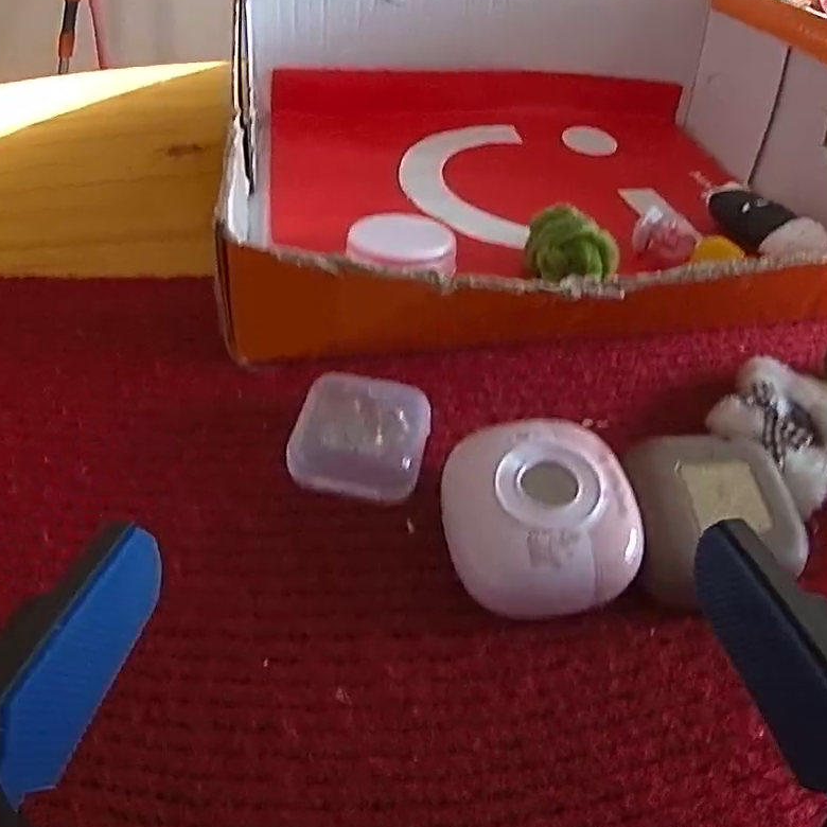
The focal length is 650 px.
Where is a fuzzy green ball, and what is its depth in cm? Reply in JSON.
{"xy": [568, 248], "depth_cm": 21.9}
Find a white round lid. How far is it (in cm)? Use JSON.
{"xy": [385, 239], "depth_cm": 22.5}
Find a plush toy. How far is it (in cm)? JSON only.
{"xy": [804, 420], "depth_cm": 18.3}
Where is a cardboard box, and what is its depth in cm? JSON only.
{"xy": [756, 71], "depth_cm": 31.2}
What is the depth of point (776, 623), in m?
0.08
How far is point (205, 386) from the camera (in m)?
0.19
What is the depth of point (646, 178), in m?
0.33
